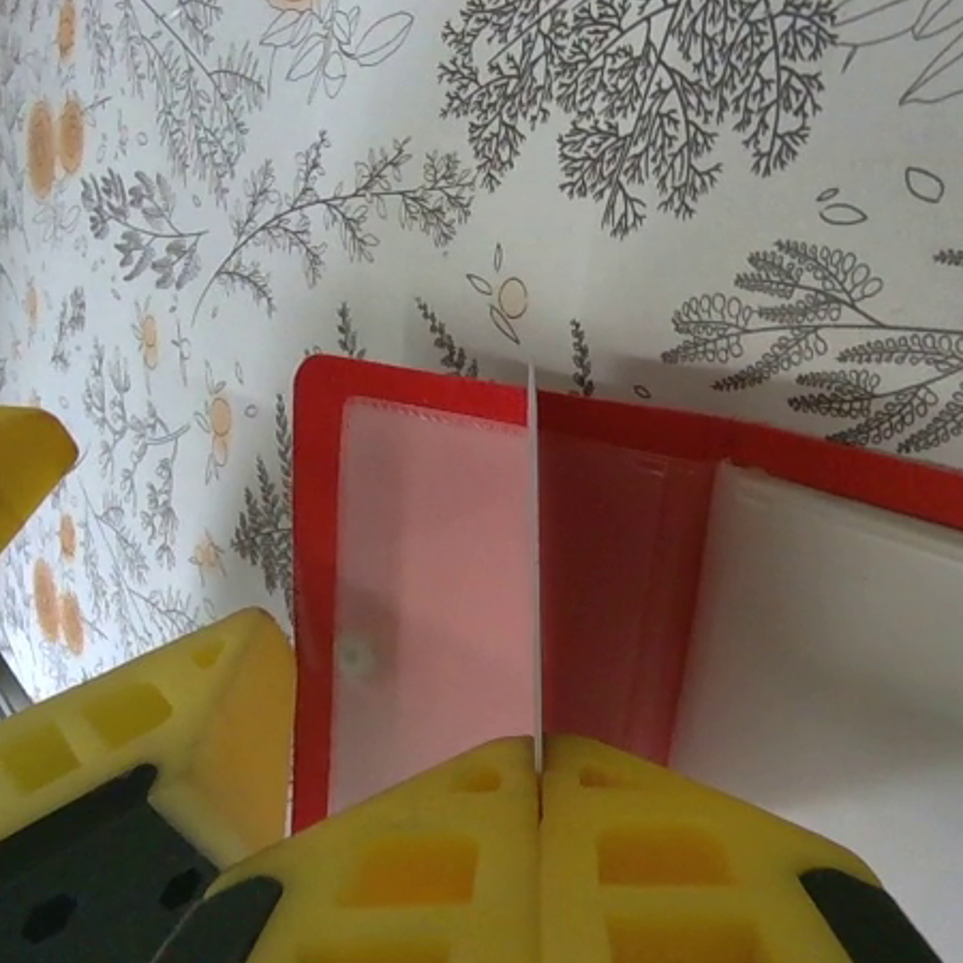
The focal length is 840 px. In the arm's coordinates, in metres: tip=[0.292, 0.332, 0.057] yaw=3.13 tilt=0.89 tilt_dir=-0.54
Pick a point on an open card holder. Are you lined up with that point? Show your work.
Open card holder: pixel (418, 593)
Going straight down, the gripper lands at: (745, 695)
Offset right in the image ~ -0.058 m
Offset up in the image ~ 0.010 m
Image right, in the arm's axes = (cos(yaw), sin(yaw)) = (cos(3.13), sin(3.13)) = (-1.000, 0.012)
Image up, in the arm's axes = (-sin(yaw), cos(yaw)) = (-0.012, -1.000)
Move = offset right * image right + offset up * image up = -0.058 * (-1.000, 0.012) + 0.010 * (-0.012, -1.000) = (0.058, -0.011) m
New position = tip + move = (0.292, 0.332) + (0.058, -0.011) = (0.350, 0.321) m
Length of the move = sqrt(0.058**2 + (-0.011)**2) = 0.059 m
Lined up (within 0.02 m)? 0.059 >= 0.02, so no
